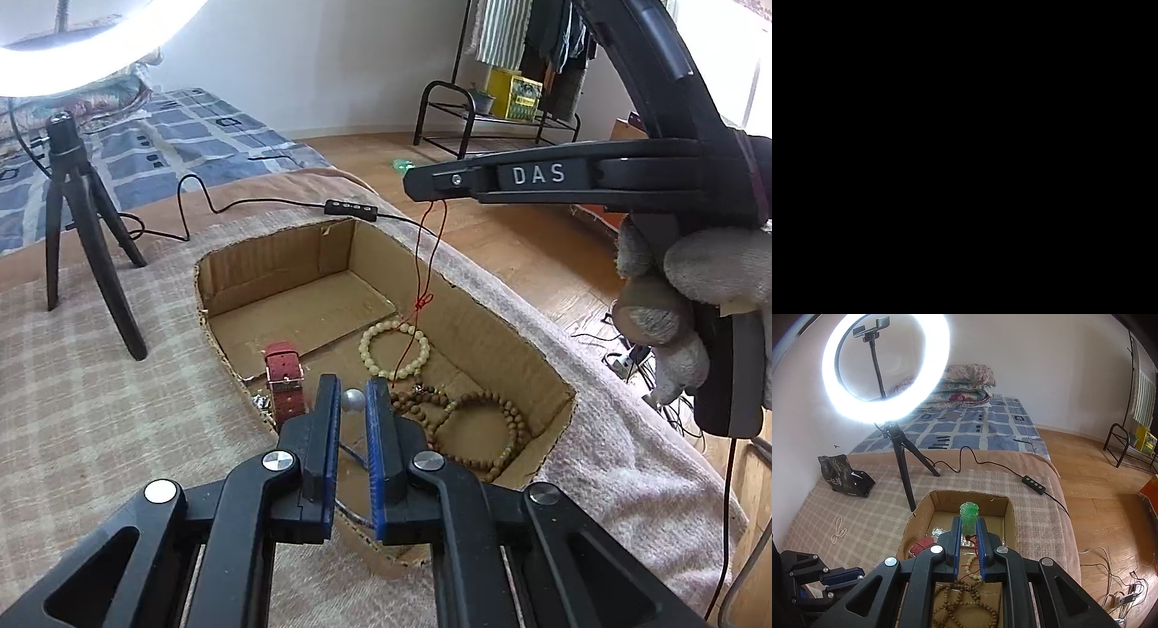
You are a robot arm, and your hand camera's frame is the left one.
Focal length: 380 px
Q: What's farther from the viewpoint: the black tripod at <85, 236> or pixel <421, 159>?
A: pixel <421, 159>
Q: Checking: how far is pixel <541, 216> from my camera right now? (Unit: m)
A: about 1.457 metres
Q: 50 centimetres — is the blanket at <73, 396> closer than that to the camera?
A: yep
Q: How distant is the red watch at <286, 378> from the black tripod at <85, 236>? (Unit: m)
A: about 0.192 metres
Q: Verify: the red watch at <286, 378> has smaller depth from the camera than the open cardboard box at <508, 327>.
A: yep
